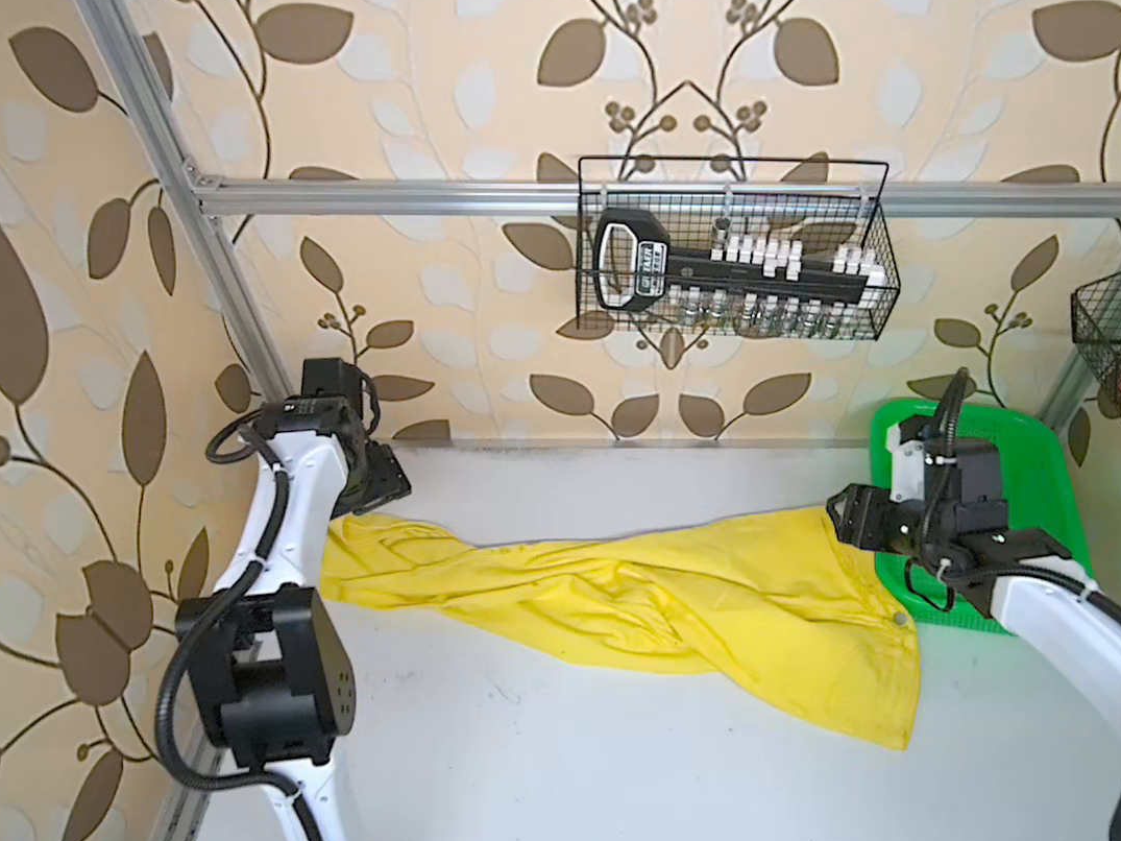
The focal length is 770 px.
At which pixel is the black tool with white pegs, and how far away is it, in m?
(637, 264), 0.858 m
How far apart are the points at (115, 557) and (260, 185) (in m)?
0.473
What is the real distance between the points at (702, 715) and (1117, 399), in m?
0.594
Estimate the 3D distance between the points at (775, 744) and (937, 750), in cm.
19.3
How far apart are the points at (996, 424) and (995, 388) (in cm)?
7.4
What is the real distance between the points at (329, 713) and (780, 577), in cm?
65.0
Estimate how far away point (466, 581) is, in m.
1.035
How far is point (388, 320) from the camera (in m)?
1.088
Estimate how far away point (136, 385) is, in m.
0.857
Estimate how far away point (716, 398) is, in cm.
120.8
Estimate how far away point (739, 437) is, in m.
1.240
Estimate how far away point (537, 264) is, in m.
1.023
